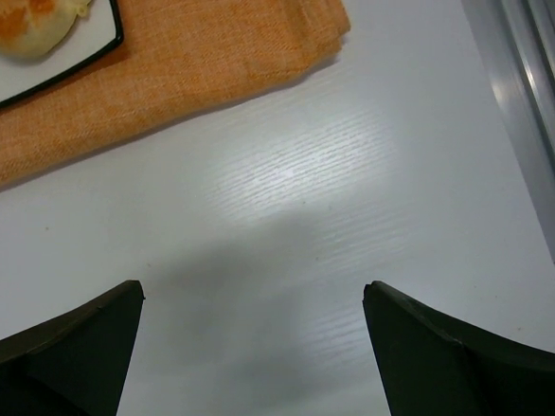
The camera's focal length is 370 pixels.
the orange placemat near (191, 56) lateral offset from the gripper axis = left by 3.7 cm
gripper approach distance the orange placemat = 15.1 cm
